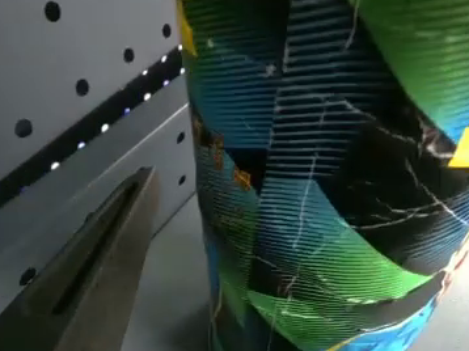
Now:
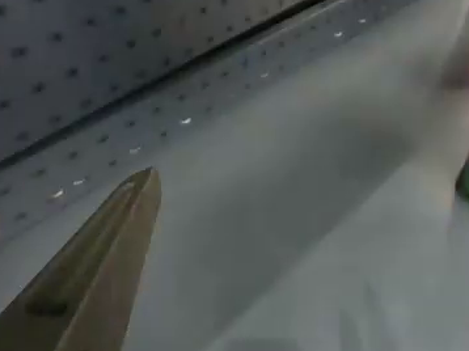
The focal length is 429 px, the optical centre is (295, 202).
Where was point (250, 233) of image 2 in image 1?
out of view
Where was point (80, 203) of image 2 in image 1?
out of view
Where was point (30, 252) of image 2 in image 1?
out of view
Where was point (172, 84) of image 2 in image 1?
out of view
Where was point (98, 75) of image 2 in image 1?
out of view
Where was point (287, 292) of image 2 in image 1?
out of view
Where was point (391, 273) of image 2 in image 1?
out of view
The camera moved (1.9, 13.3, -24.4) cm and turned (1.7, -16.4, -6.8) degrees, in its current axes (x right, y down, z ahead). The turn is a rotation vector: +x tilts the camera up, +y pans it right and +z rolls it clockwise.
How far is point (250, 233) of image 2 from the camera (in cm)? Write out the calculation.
In image 1: out of view, so can't triangulate
Depth by eye ~ 30.7 cm
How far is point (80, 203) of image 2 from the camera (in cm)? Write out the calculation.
In image 1: out of view, so can't triangulate
Depth by eye ~ 33.5 cm
